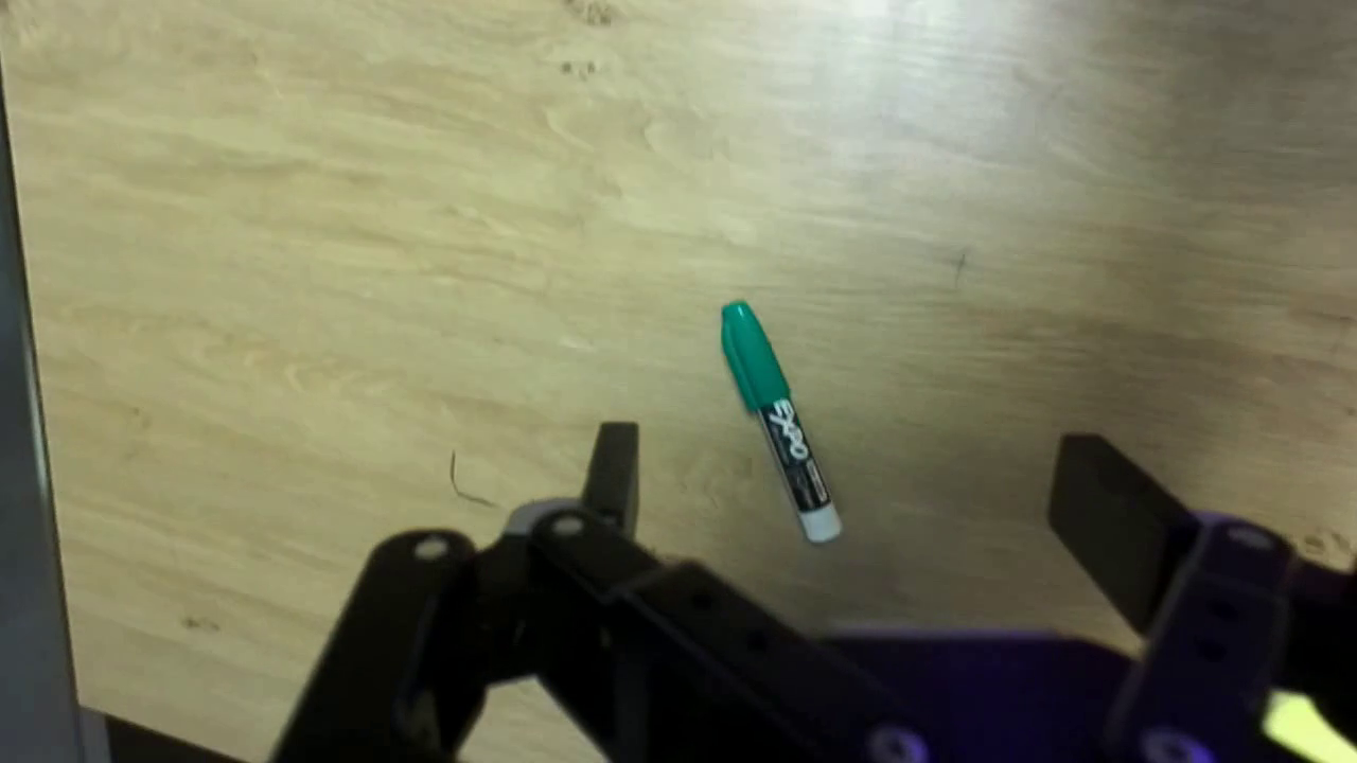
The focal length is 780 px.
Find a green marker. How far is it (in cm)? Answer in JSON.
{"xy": [795, 450], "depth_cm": 37.2}
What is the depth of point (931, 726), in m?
0.073
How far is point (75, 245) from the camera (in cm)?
45.9
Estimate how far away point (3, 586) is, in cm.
57.9
